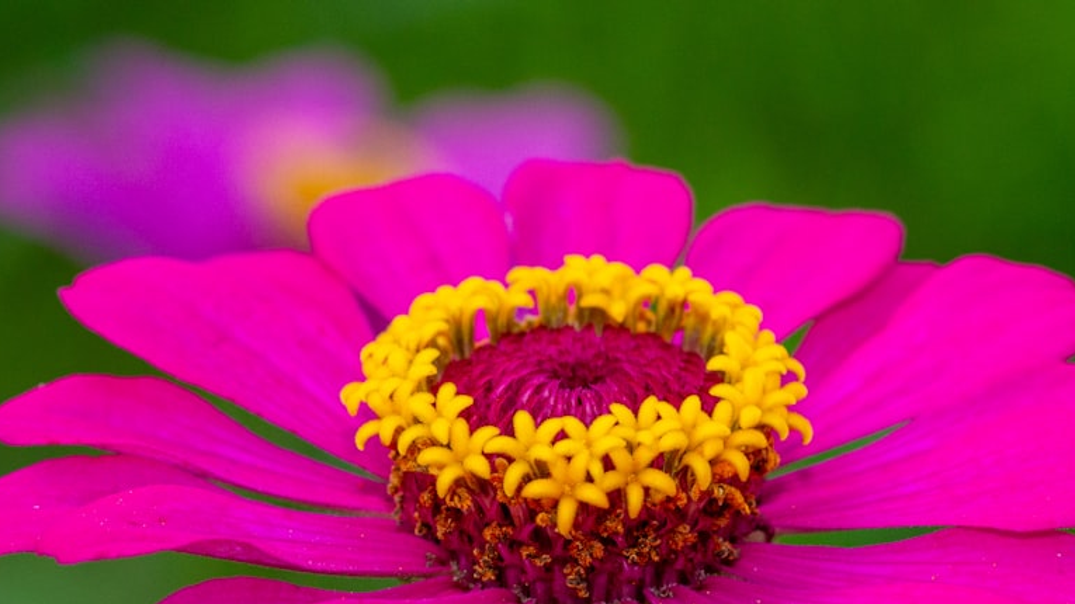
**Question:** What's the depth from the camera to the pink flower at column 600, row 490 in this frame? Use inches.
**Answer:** The depth is 4.6 in.

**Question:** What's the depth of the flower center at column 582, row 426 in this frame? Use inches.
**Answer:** The depth is 4.6 in.

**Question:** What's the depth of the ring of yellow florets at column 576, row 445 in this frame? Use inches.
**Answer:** The depth is 4.6 in.

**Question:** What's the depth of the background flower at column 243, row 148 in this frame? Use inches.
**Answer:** The depth is 9.1 in.

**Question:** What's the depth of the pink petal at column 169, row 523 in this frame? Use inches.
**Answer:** The depth is 4.4 in.

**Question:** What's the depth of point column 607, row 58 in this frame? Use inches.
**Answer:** The depth is 8.8 in.

